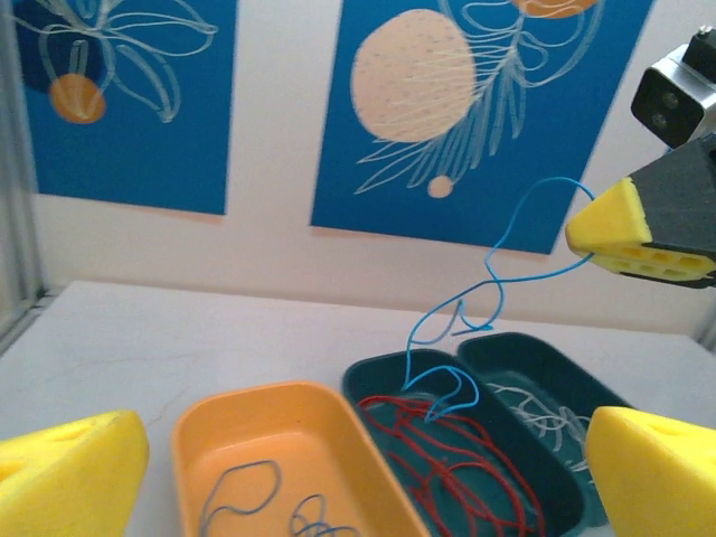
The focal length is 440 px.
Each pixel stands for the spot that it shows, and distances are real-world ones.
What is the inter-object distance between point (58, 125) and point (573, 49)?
69.4cm

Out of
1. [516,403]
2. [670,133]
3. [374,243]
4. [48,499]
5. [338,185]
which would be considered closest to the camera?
[48,499]

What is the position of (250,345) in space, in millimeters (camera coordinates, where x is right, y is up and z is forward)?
(-146, -103, 590)

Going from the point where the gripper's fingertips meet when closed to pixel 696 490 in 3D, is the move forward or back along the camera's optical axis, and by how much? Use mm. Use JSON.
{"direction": "back", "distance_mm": 29}

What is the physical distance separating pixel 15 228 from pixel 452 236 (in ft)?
2.052

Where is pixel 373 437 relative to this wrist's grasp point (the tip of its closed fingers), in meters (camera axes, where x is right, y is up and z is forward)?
(0.014, -0.150, 0.383)

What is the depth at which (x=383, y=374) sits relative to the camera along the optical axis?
514 mm

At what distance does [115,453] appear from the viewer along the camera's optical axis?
0.276ft

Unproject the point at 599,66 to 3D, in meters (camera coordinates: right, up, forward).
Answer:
(0.340, 0.285, 0.617)

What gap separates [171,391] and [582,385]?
50.0 centimetres

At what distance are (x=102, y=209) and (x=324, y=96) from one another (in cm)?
35.0

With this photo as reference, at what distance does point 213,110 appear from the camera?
57.7cm

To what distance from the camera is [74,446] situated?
7.4cm

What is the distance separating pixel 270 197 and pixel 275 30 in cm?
21.7

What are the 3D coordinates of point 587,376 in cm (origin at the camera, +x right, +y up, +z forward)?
(29.0, -13.7, 55.2)

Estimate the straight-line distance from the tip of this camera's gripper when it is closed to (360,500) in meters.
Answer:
0.351

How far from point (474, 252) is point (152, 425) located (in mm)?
526

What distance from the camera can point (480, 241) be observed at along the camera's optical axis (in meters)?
0.721

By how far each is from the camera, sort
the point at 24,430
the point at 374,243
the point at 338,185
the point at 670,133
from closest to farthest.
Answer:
1. the point at 670,133
2. the point at 24,430
3. the point at 338,185
4. the point at 374,243

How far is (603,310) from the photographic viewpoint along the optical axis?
0.822 meters

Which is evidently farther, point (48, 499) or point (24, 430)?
point (24, 430)

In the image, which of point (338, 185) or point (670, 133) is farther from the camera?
point (338, 185)

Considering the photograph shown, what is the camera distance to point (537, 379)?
24.09 inches

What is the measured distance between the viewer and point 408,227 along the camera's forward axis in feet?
2.270

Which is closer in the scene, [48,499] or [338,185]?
[48,499]

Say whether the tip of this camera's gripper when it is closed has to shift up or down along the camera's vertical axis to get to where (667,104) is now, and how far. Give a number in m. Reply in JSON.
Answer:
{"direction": "up", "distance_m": 0.125}

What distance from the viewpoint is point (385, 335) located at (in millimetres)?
670
